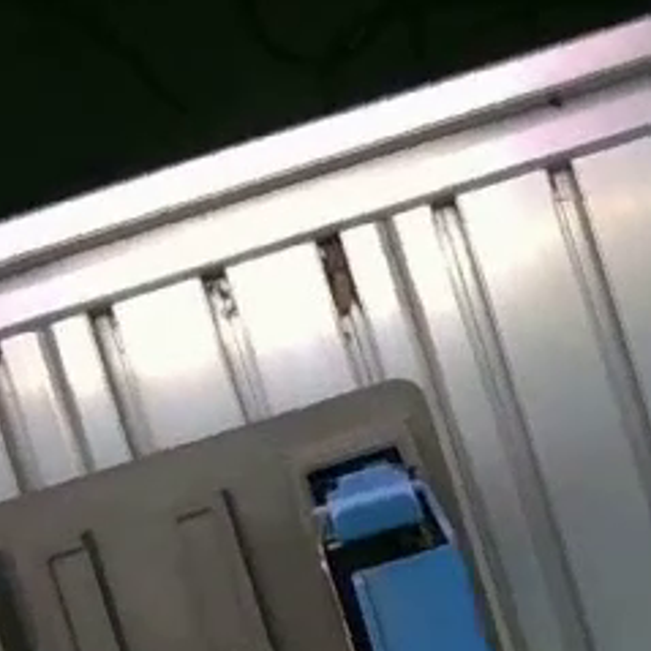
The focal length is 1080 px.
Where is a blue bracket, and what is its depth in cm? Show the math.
Position in the image: (418, 595)
Endpoints: (357, 598), (464, 559)
Size in pixels = √((464 - 357)² + (598 - 559)²) = 114 px
Physical size ≈ 2.1 cm
Distance = focal length × physical size / size in pixels = 1080 × 2.1 / 114 = 19.9 cm
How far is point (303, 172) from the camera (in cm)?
36.0
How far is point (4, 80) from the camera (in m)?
1.191
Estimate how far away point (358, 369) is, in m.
0.366
